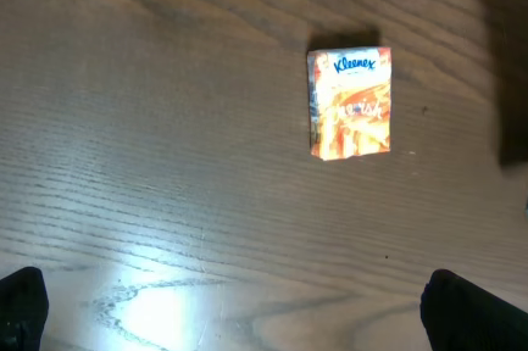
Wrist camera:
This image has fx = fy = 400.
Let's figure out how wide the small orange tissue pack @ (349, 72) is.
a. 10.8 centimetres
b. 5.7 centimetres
b
